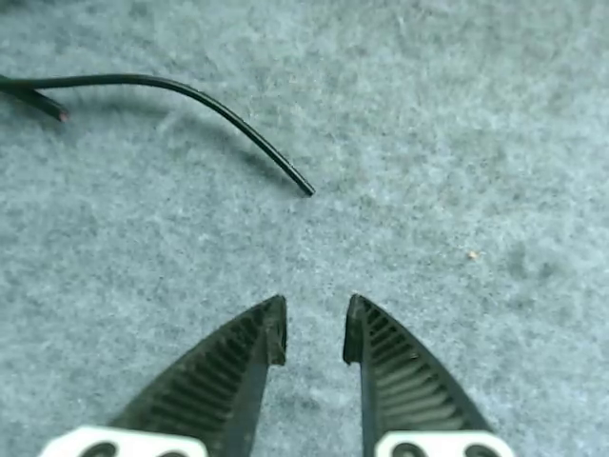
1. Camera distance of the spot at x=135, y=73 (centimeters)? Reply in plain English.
The distance between the lens and the spot at x=135, y=73 is 15.2 cm.
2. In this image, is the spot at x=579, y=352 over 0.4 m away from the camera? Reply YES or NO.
NO
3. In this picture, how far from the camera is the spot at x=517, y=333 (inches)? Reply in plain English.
The spot at x=517, y=333 sits 6.2 in from the camera.
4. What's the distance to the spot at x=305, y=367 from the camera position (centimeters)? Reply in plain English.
From where the picture was taken, the spot at x=305, y=367 is about 15.1 cm away.
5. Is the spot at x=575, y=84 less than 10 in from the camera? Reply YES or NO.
YES
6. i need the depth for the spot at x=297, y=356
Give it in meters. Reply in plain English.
Relative to the camera, the spot at x=297, y=356 sits at a depth of 0.151 m.
